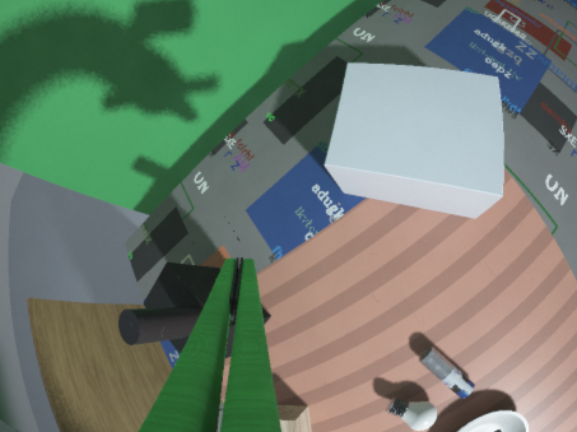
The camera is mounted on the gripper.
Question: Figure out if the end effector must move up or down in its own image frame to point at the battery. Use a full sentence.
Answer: For the jaws to point directly at the battery, the camera frame direction is down.

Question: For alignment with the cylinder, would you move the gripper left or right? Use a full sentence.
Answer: Compared with the jaws, the cylinder is off to the left.

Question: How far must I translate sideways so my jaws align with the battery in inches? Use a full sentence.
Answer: The left-right offset of the battery with respect to the end effector is 7 in to the right.

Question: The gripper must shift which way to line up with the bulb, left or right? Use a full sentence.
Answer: The bulb is positioned to the gripper's right.

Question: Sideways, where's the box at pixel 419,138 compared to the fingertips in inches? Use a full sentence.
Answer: Seen from the wrist camera, the box at pixel 419,138 is offset from the fingertips by 5 in to the right.

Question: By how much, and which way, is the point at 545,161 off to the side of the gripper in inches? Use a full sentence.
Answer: To be in line with the point at 545,161, the fingertips should slide 12 in to the right.

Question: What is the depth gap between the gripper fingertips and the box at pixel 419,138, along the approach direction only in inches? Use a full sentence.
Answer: Along the gripper's pointing direction, the box at pixel 419,138 lies ahead of the fingertips by 2 in.

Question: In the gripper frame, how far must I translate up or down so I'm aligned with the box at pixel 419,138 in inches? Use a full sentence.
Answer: In the eye-in-hand camera, the up/down gap between the gripper's aim and the box at pixel 419,138 is 3 in up.

